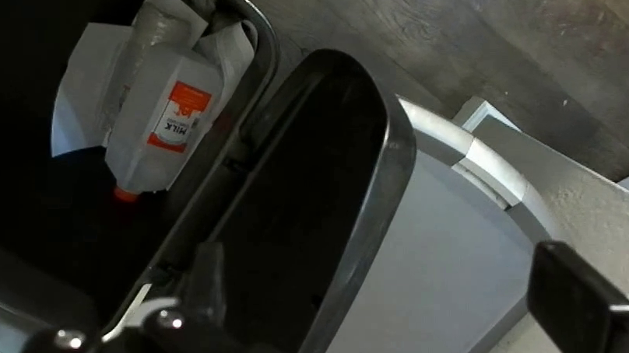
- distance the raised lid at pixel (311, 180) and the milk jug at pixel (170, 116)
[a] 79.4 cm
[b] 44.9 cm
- b
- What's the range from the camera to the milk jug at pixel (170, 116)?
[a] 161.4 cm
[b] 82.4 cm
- b
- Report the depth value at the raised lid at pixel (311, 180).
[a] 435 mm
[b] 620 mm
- a
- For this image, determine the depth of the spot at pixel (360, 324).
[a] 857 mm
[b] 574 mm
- b
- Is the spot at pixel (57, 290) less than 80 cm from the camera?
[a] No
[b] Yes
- b
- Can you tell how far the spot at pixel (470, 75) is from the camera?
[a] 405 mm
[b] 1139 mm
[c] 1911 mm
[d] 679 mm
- b
